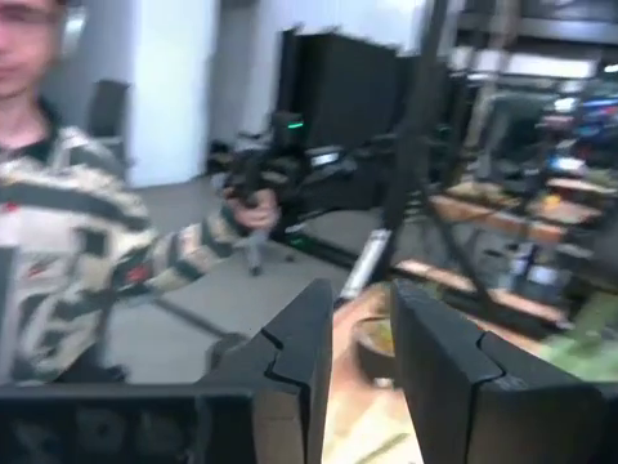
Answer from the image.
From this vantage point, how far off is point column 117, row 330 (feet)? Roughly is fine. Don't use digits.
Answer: six feet
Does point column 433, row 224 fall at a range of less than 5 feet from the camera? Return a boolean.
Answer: true
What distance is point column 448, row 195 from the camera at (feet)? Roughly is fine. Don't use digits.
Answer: six feet
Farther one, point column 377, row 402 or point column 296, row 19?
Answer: point column 296, row 19
